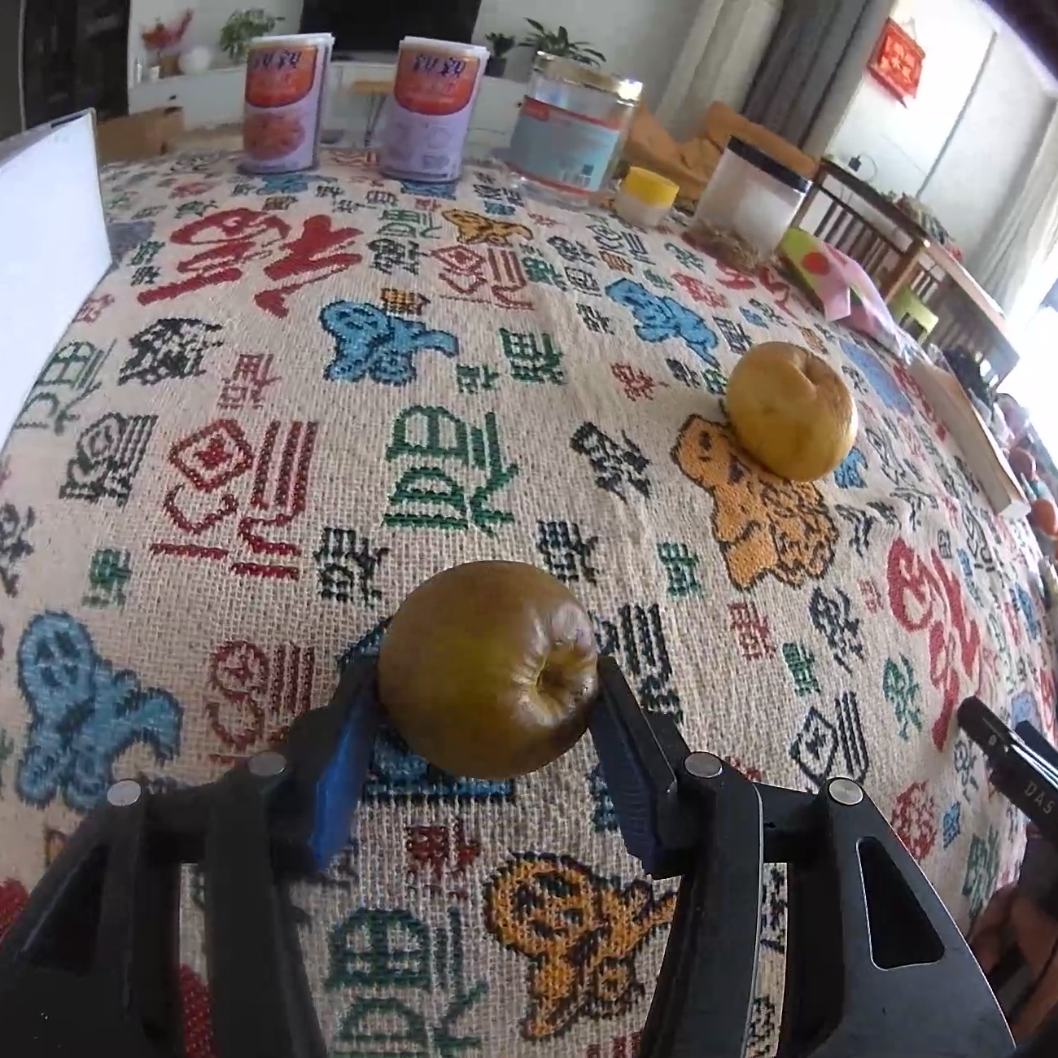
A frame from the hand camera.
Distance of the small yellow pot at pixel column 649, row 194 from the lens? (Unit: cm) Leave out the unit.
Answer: 33.3
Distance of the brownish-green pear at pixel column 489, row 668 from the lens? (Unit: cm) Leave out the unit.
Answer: 9.2
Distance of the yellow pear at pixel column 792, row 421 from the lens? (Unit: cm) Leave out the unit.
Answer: 18.0
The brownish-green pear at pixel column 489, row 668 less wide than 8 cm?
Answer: yep
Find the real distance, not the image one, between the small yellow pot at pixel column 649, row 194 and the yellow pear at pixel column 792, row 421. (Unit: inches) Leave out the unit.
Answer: 11.2
